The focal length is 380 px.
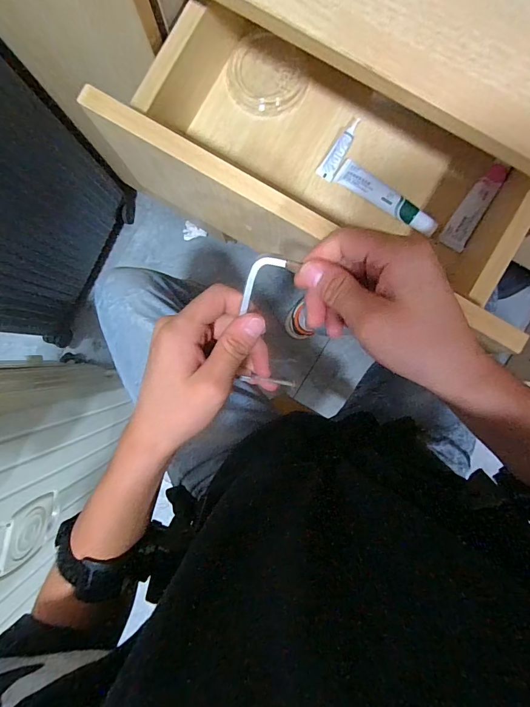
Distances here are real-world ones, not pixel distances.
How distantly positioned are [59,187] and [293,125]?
56.1cm

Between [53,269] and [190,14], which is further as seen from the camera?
[53,269]

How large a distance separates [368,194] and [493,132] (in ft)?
0.47

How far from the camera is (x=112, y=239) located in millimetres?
1025

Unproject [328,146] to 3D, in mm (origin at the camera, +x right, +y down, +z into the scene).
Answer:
(69, -225, 415)

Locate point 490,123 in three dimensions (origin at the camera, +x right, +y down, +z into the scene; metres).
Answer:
(0.162, -0.165, 0.273)

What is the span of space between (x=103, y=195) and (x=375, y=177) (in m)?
0.70

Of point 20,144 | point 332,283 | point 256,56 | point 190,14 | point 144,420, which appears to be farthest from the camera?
point 20,144

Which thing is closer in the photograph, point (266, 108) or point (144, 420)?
point (144, 420)

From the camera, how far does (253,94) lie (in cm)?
41.6

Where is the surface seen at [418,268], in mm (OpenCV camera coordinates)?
(84, -47, 209)

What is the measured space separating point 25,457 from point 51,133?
559 millimetres

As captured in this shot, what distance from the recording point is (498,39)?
27.1 cm

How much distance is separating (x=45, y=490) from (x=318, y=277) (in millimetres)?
560

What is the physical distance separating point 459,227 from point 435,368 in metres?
0.26

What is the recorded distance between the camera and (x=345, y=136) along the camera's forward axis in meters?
0.41

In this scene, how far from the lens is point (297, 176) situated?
416 millimetres

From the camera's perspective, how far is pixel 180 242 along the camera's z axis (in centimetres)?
100.8

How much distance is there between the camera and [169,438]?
10.13 inches

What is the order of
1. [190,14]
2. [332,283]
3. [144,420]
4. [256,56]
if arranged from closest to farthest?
1. [332,283]
2. [144,420]
3. [190,14]
4. [256,56]

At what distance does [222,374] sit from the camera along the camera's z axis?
0.25 metres

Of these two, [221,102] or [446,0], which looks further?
[221,102]

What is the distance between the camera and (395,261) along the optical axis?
0.688 ft
